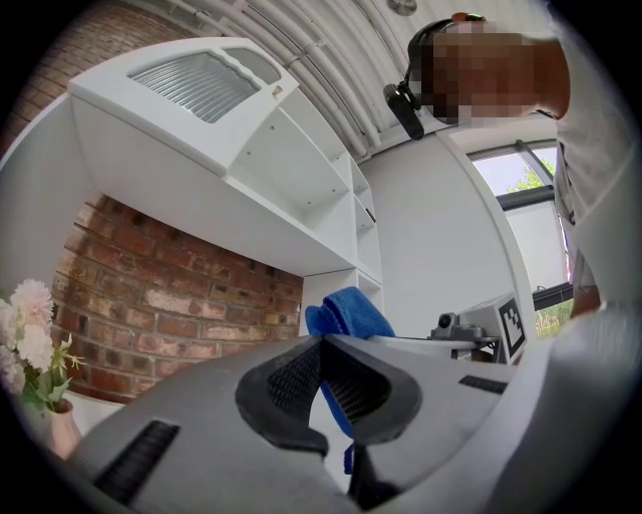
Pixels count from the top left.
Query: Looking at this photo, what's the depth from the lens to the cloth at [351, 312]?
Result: 135 mm
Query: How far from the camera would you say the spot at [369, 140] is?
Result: 1145 mm
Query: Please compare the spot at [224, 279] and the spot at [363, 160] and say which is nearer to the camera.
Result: the spot at [224, 279]
